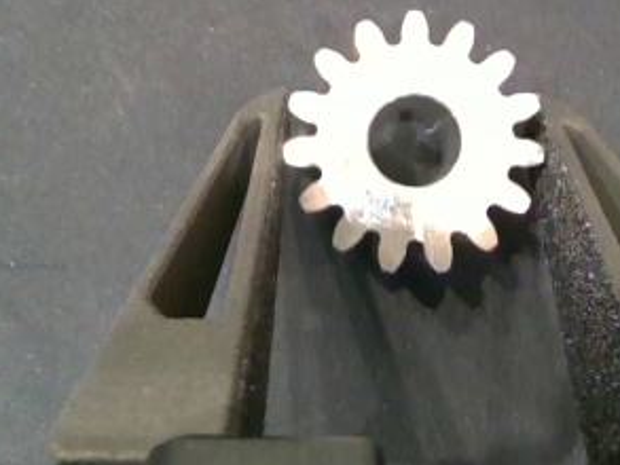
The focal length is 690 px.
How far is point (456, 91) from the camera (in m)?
0.113
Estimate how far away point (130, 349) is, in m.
0.072
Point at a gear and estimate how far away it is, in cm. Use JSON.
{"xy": [413, 149], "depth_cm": 12.7}
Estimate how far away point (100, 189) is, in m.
0.135
